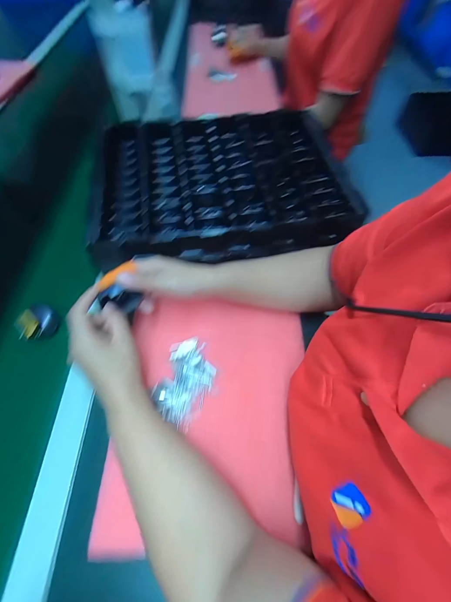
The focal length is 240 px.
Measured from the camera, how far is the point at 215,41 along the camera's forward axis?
885 millimetres

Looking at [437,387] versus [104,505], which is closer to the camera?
[437,387]

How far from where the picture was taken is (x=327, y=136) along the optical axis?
30.29 inches

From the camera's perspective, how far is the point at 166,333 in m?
0.372

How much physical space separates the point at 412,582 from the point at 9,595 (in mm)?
361

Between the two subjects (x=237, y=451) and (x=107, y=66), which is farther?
(x=107, y=66)

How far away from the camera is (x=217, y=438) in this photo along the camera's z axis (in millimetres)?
333

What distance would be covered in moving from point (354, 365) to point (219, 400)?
209 mm

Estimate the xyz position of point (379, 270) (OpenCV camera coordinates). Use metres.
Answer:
(0.151, -0.030, 0.238)

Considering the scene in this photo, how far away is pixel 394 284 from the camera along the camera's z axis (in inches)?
8.47

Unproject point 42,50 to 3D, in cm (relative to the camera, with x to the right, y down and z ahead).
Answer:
(-52.8, -72.3, 69.9)

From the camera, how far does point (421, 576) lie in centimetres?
12.4

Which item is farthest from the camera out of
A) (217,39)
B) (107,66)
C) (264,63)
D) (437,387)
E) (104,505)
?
(217,39)

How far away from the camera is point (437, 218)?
0.189 metres

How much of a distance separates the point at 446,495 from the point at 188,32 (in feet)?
4.578

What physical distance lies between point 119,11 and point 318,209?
1.461 ft

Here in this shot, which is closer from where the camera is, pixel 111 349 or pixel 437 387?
pixel 437 387

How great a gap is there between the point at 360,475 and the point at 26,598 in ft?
1.140

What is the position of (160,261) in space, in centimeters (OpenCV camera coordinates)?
(-8.8, -5.4, 32.7)

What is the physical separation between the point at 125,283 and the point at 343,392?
0.890ft

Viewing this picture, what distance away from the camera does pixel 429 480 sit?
0.446 feet

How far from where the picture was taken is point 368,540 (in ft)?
0.501

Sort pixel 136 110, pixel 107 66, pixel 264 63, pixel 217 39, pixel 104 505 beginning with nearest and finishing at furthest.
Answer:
pixel 104 505, pixel 107 66, pixel 136 110, pixel 264 63, pixel 217 39
